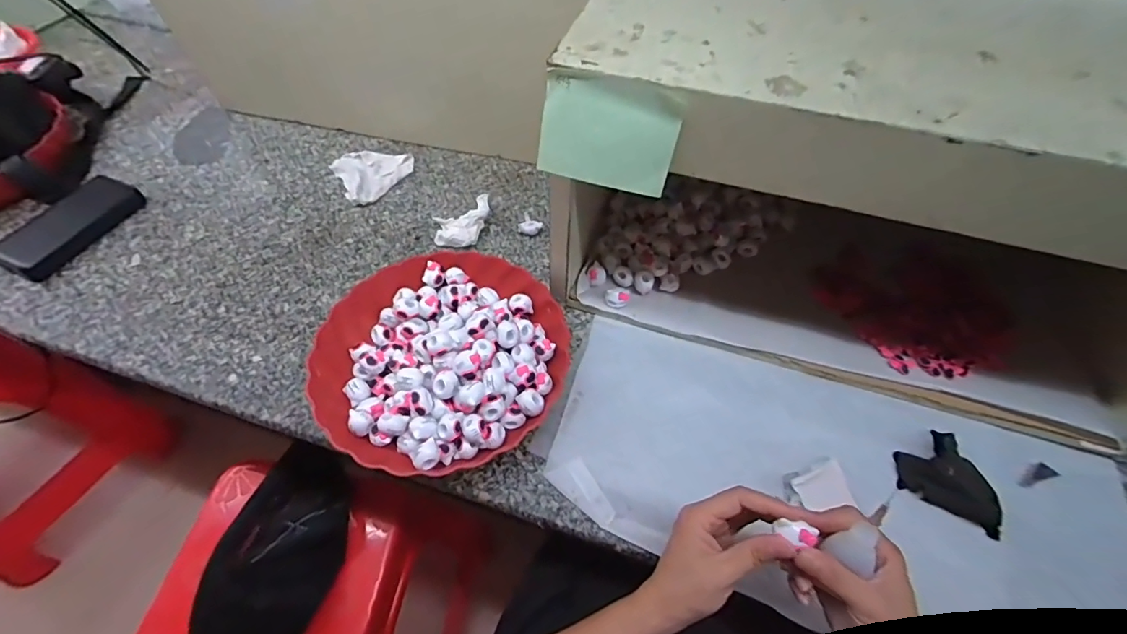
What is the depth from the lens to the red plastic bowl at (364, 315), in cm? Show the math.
Edges: (306, 364), (569, 364)
True span across the line of sight ≈ 26.4 cm
Apparent span = 569 − 306 = 263 px
Focal length ≈ 490 px
Depth = focal length × true span / apparent span = 490 × 26.4 / 263 = 49.2 cm
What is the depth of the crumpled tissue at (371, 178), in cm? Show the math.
Edges: (329, 167), (414, 167)
True span across the line of sight ≈ 11.9 cm
Apparent span = 414 − 329 = 85 px
Depth = focal length × true span / apparent span = 490 × 11.9 / 85 = 68.6 cm
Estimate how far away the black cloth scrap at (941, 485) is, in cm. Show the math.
Edges: (892, 454), (1002, 513)
True span across the line of sight ≈ 11.5 cm
Apparent span = √((1002 − 892)² + (513 − 454)²) = 125 px
Depth = focal length × true span / apparent span = 490 × 11.5 / 125 = 45.1 cm
